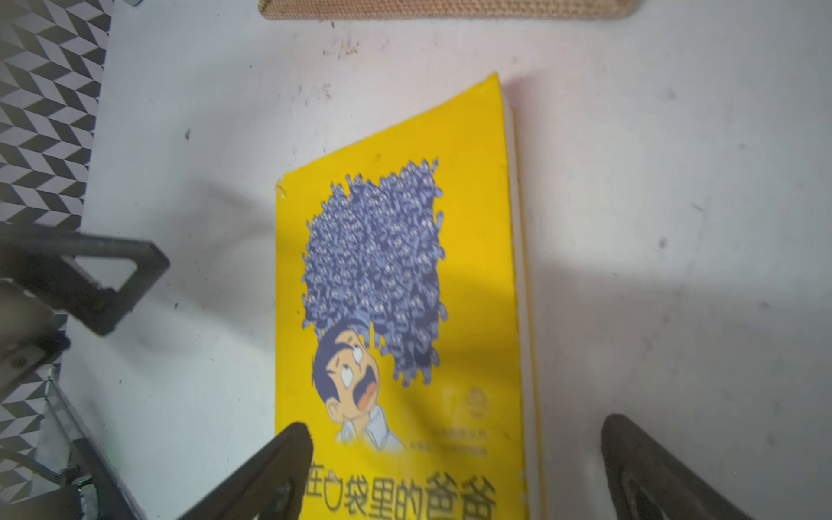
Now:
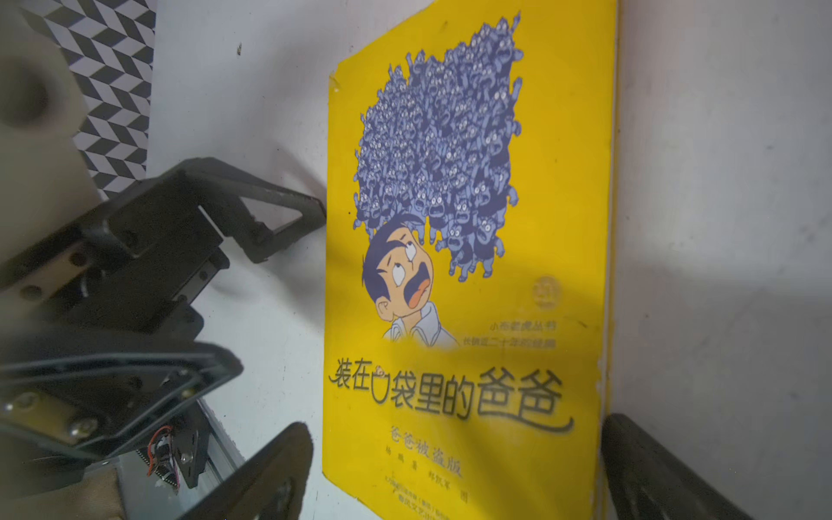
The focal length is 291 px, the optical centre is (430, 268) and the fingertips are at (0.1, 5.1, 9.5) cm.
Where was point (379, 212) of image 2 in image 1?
[326, 314]
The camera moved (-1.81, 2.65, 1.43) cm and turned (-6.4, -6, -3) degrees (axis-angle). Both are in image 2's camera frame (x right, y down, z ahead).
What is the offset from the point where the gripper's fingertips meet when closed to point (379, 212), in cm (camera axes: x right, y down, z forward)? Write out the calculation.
Match in image 1: (326, 314)
Lens distortion: small, but non-square pixels can throw off triangulation
Depth ≈ 13.4 cm
Right of the camera ≈ -2.4 cm
Down from the camera ≈ -2.4 cm
Offset = (right, down, depth) - fingertips = (-2.4, -2.4, 13.4) - (0.1, 5.1, 9.5) = (-2.5, -7.5, 3.9) cm
Would the fingertips close on that exact spot? no
